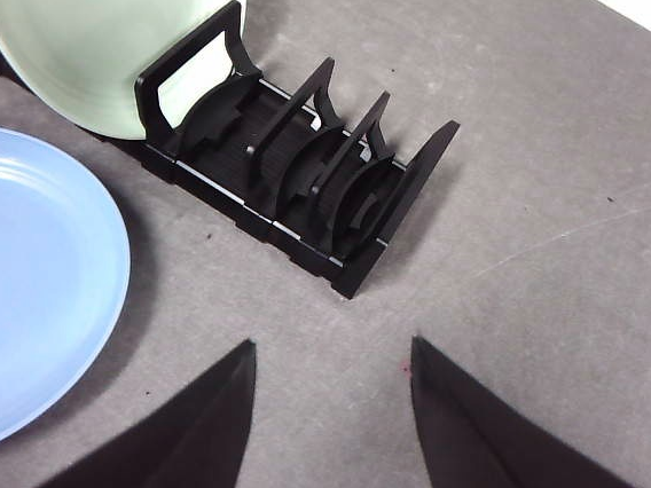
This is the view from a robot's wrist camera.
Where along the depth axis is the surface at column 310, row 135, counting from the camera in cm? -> About 37.9 cm.
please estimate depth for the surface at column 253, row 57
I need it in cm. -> 43.1 cm.
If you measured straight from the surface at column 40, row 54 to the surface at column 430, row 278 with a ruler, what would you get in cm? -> 28.1 cm
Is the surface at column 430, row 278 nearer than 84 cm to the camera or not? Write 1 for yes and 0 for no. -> 1
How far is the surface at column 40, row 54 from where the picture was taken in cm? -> The camera is 29.0 cm from the surface at column 40, row 54.
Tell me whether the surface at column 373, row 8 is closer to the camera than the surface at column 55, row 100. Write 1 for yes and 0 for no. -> 0
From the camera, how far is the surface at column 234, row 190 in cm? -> Somewhere near 33.7 cm.
